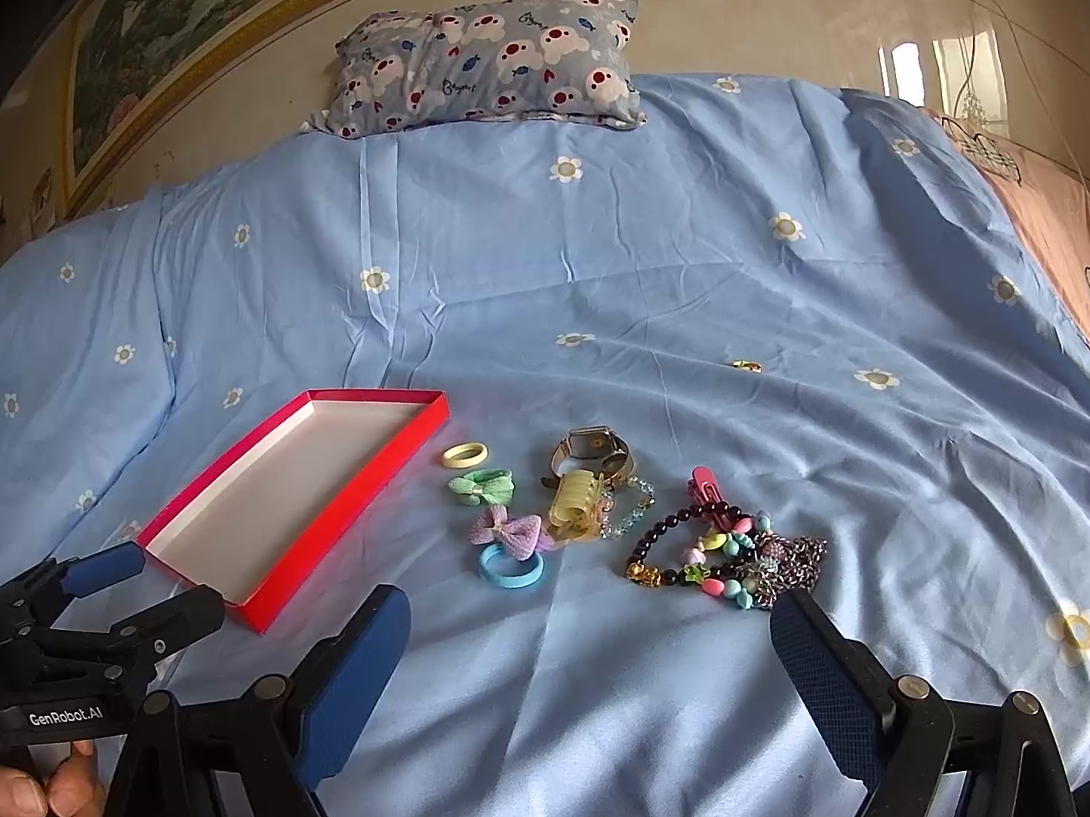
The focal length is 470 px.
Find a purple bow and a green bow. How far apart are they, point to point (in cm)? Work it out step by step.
Purple bow: pixel (521, 535), depth ≈ 25.9 cm
Green bow: pixel (487, 483), depth ≈ 30.7 cm
Gap in the image plane ≈ 4.0 cm
Depth gap = 30.7 - 25.9 = 4.8 cm
Distance = √(gap in the image plane² + depth gap²) = √(4.0² + 4.8²) = 6.2 cm
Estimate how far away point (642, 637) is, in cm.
19.9
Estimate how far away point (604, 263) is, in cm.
58.5
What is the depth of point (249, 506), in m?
0.346
